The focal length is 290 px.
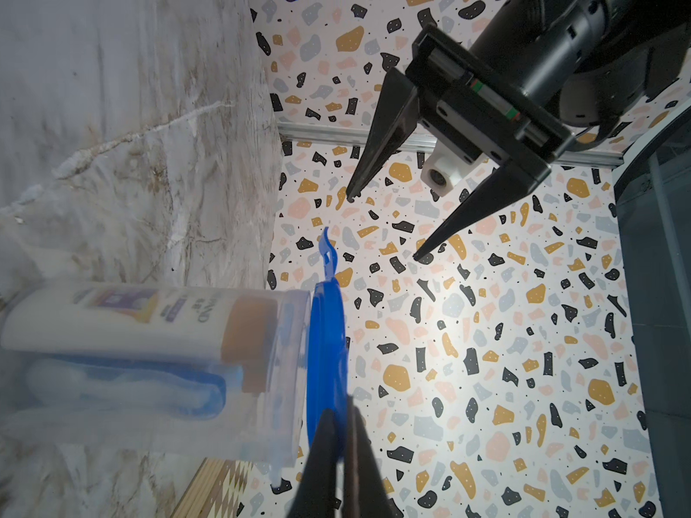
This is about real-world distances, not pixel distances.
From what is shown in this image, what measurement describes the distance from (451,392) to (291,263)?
1.573 feet

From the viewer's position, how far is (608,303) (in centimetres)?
76.9

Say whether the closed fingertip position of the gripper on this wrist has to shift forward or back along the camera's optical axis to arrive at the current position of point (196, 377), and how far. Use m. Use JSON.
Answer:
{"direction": "forward", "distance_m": 0.032}

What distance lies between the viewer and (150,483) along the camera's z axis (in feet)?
0.86

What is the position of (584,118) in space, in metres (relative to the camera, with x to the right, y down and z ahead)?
(0.178, -0.097, 0.219)

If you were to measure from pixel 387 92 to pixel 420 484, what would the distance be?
74.0 centimetres

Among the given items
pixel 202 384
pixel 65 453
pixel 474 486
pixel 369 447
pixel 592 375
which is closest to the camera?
pixel 369 447

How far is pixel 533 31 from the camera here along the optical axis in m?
0.16

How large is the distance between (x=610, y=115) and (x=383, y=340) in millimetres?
571

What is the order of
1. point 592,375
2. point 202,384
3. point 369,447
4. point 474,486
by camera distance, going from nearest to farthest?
point 369,447 < point 202,384 < point 474,486 < point 592,375

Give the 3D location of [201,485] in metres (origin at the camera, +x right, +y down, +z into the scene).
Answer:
(-0.173, 0.253, 0.347)

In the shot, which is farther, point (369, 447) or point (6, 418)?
point (6, 418)

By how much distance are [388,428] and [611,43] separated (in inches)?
26.94

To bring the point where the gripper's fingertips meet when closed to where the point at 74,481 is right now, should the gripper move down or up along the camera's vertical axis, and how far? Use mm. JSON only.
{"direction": "down", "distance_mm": 80}

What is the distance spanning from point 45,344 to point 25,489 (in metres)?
0.08

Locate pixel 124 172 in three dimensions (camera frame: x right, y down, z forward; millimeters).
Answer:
(-156, -57, 201)

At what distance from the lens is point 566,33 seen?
0.16 metres

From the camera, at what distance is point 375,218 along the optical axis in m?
0.77

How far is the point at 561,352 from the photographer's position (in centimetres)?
73.3

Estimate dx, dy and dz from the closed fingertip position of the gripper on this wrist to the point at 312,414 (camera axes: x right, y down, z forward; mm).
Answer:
(-12, 8, 20)

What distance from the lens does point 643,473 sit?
0.68m

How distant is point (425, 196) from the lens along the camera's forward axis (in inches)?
31.25

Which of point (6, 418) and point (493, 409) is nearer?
point (6, 418)

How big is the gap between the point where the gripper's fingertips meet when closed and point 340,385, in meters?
0.02

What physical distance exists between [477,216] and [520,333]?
69.2 cm

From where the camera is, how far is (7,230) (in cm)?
13.1

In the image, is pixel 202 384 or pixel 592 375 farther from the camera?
pixel 592 375
